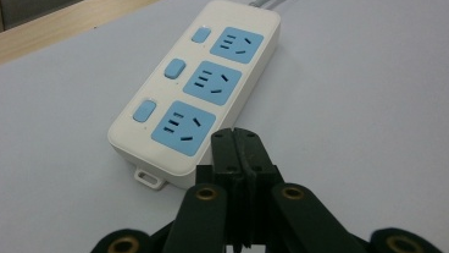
- the power strip_width (cm): 7.5
- real length of the power strip (cm): 17.4
- the power strip z distance from camera (cm): 18.6
